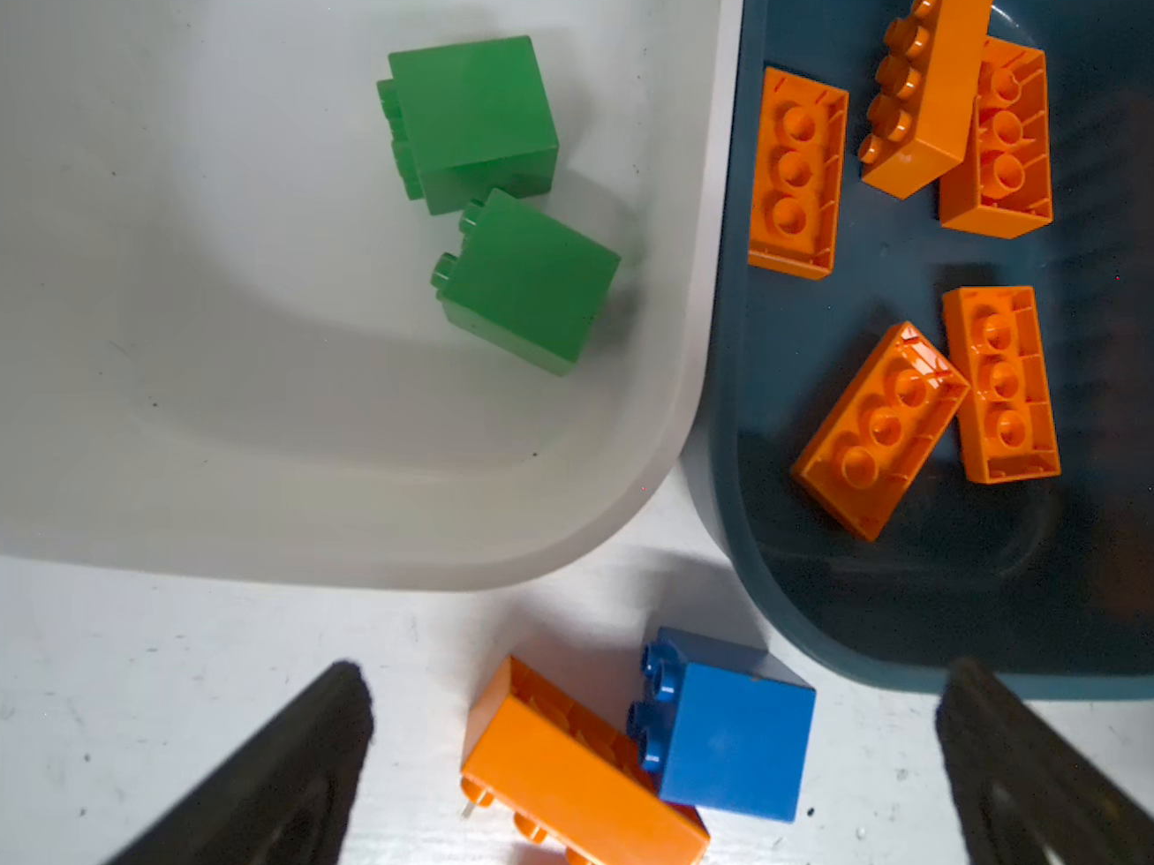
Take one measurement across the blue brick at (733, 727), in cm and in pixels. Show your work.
Physical size ≈ 4.9 cm
Opposite edges: (632, 707), (808, 742)
Size in the image = √((808 − 632)² + (742 − 707)²) = 179 px
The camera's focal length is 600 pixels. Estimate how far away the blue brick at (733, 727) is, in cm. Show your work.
Distance = focal length × physical size / size in the image = 600 × 4.9 / 179 = 16.4 cm
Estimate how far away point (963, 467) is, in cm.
21.4
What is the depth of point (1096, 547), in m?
0.20
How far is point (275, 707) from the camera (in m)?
0.16
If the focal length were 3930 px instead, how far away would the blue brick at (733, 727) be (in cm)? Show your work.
Distance = focal length × physical size / size in the image = 3930 × 4.9 / 179 = 107.6 cm
